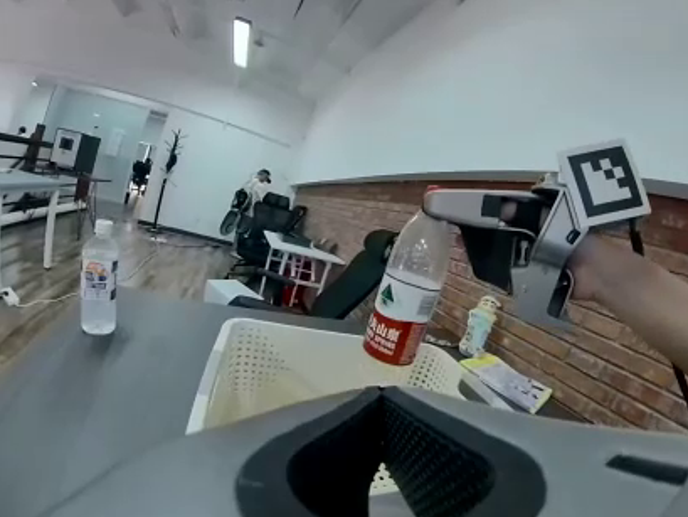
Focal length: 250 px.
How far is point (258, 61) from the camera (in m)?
3.315
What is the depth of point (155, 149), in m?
3.346
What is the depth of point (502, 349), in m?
0.856
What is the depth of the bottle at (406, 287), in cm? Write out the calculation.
True size ≈ 5.8 cm
Opposite edges: (383, 280), (437, 298)
Size in pixels = √((437 − 383)² + (298 − 280)²) = 57 px
Distance = focal length × true size / size in pixels = 250 × 5.8 / 57 = 25.4 cm
